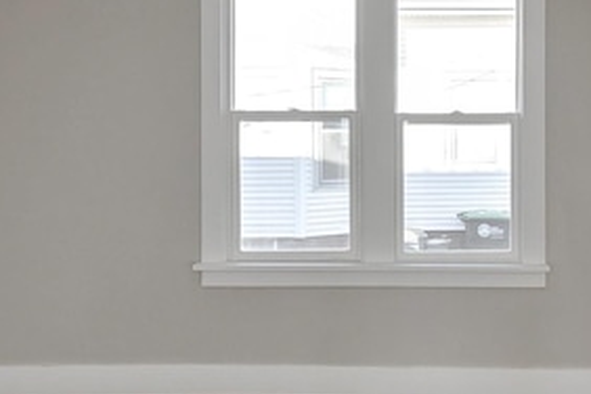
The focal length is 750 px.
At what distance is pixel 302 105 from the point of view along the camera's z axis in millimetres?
3988

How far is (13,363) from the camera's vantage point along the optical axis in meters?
4.20

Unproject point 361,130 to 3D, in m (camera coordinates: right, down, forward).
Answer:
(0.35, -0.35, 3.94)

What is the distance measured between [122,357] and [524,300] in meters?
2.11

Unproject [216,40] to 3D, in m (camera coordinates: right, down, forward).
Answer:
(-0.40, -0.82, 3.95)

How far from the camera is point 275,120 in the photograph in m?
4.00

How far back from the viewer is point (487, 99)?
154 inches

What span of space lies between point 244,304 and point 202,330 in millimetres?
252

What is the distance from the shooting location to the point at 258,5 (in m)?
3.98

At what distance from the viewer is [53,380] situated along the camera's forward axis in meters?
4.18

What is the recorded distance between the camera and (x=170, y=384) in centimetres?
413

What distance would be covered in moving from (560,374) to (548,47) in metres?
1.72

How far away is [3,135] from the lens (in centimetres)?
410

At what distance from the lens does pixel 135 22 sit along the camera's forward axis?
4.00 meters

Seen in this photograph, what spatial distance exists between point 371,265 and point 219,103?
1157 mm

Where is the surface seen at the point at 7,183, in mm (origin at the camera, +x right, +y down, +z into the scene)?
(-1460, -86, 4119)

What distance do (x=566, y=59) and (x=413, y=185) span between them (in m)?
1.05

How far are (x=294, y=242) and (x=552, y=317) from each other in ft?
4.64
